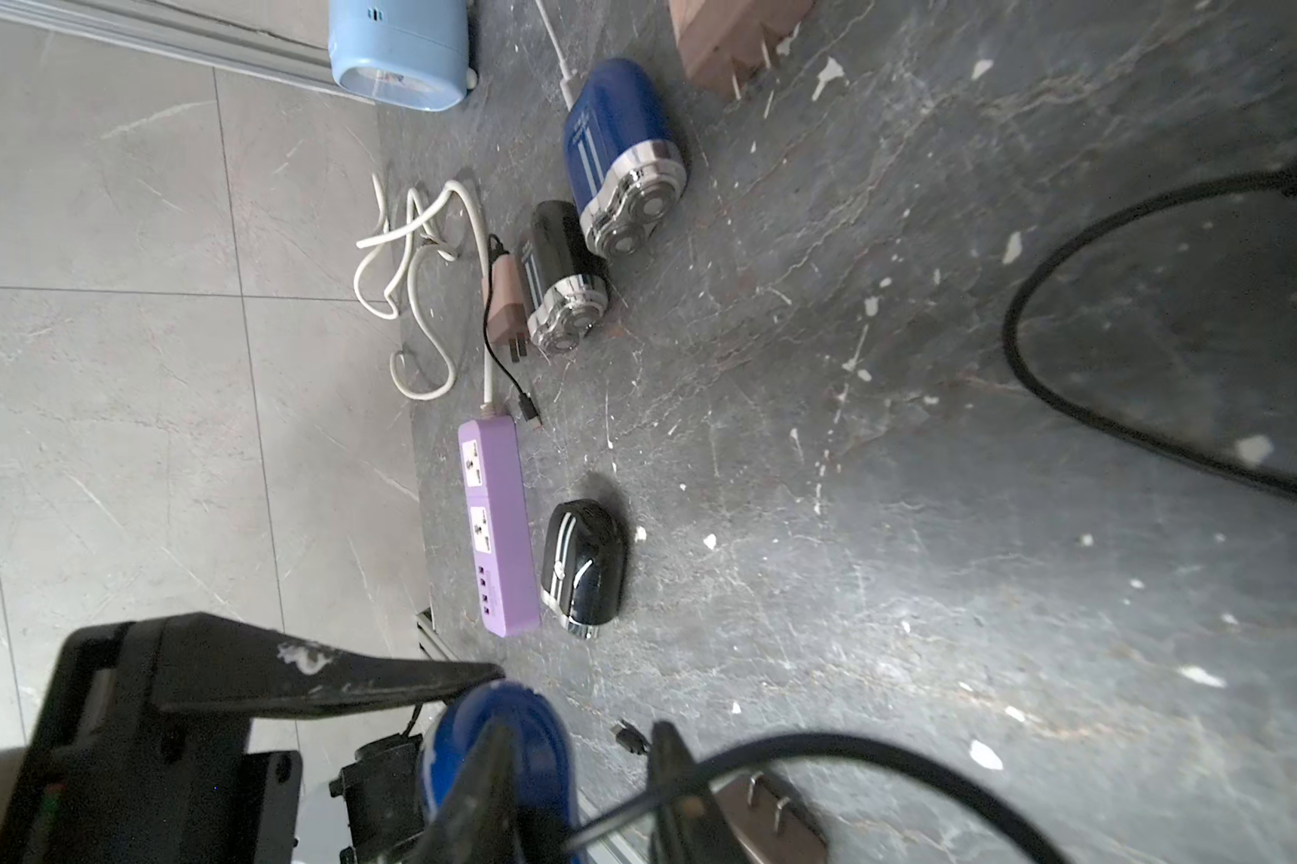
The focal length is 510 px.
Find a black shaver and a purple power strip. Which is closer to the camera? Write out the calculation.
Black shaver: pixel (584, 568), depth ≈ 28.3 cm
Purple power strip: pixel (498, 523), depth ≈ 39.0 cm
Compare the depths: 28.3 < 39.0
Closer: black shaver
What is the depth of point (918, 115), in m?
0.150
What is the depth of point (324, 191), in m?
0.707
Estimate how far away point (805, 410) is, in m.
0.190
